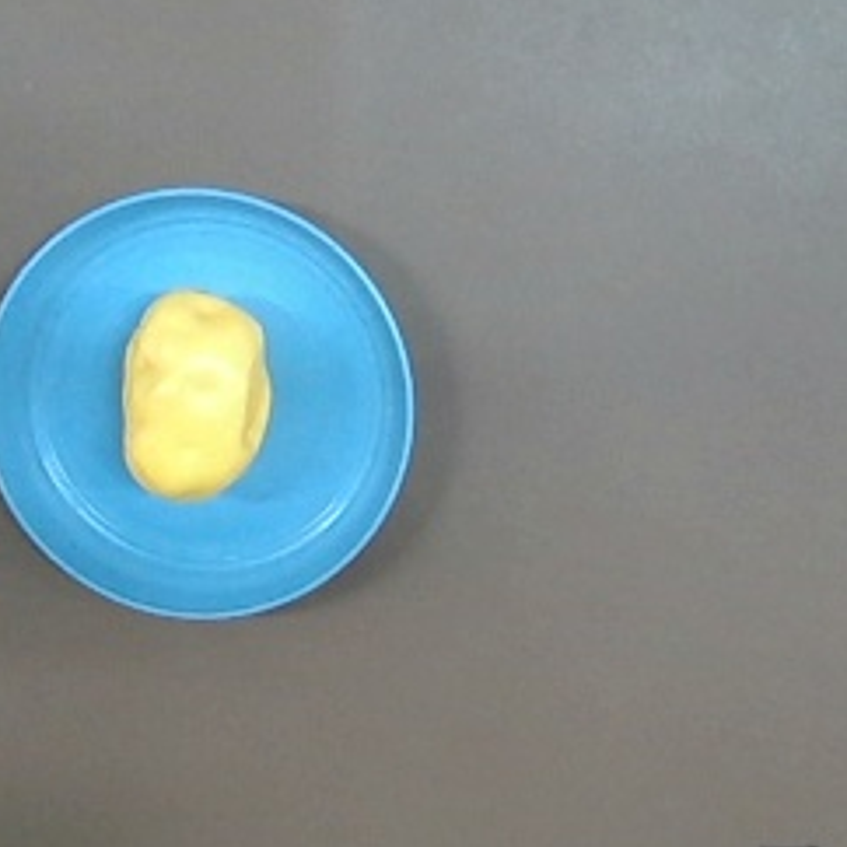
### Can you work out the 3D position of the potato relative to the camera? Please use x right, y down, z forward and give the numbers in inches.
(-4.4, 0.2, 23.2)

